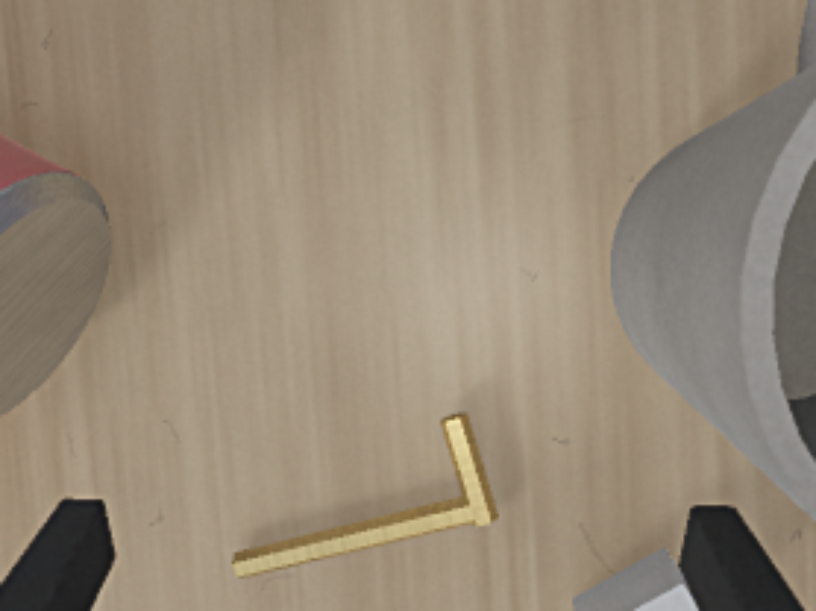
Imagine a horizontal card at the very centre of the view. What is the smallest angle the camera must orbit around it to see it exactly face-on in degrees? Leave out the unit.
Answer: 9
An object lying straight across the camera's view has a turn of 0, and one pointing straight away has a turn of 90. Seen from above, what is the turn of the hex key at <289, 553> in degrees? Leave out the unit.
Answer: 17
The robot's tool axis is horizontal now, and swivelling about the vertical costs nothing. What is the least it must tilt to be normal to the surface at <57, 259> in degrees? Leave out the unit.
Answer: 0
